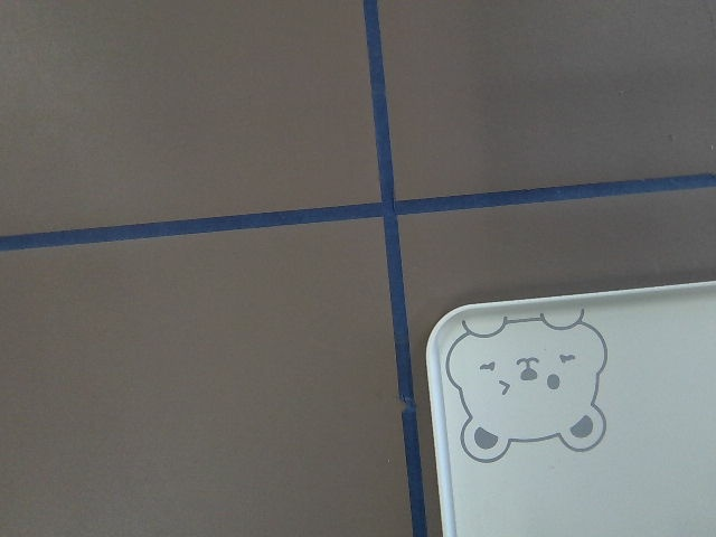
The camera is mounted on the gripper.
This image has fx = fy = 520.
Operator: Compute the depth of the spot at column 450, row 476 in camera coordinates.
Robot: 36 centimeters
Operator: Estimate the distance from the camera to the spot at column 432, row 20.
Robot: 37 centimeters
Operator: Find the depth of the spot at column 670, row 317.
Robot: 37 centimeters
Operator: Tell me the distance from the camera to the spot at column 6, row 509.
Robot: 35 centimeters
